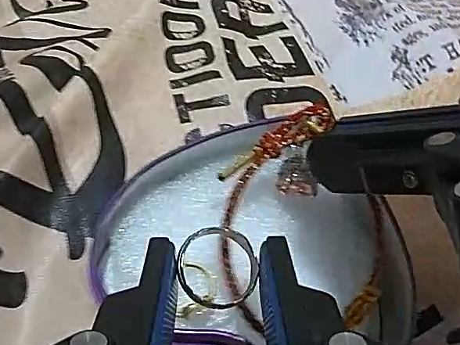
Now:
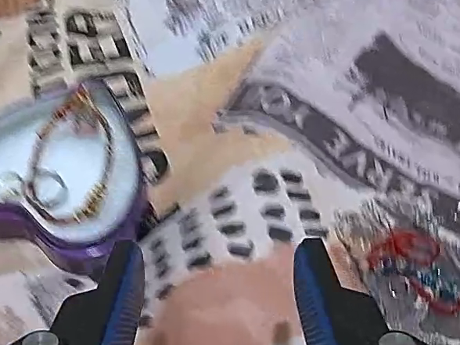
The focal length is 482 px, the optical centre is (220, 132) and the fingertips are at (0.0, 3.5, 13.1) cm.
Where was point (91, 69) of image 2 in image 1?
[263, 81]
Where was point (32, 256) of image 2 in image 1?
out of view
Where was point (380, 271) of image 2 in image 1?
out of view
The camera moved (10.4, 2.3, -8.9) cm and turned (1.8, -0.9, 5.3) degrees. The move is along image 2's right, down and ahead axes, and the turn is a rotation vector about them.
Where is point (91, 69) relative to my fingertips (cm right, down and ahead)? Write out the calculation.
Match in image 1: (263, 81)
Lens distortion: small
Corrected for the turn = (263, 81) rotated by (-1.8, 0.9, -5.3) degrees = (266, 92)
Parallax in x = 266 - 91 = 175 px
Pixels from centre = 266 - 220 = 46 px
Depth = (focal length * move right - pixels from centre * move ahead) / parallax = (482 * 10.4 - 46 * (-8.9)) / 175 = (5012.8 - (-409.4)) / 175 = 5422.2 / 175 = 31.0 cm
Right of the camera ≈ -8.6 cm
Down from the camera ≈ -4.2 cm
From the fingertips = (right, down, depth) - fingertips = (-8.6, -4.2, 31.0) - (0.0, 3.5, 13.1) = (-8.6, -7.7, 17.9) cm
Between the fingers? no
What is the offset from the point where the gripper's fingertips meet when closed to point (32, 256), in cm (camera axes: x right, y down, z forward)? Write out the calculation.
Match in image 1: out of view, so can't triangulate
Depth by eye ≈ 22.5 cm
Right of the camera ≈ -9.5 cm
Down from the camera ≈ 6.3 cm
From the fingertips = (right, down, depth) - fingertips = (-9.5, 6.3, 22.5) - (0.0, 3.5, 13.1) = (-9.5, 2.8, 9.4) cm
Between the fingers? no
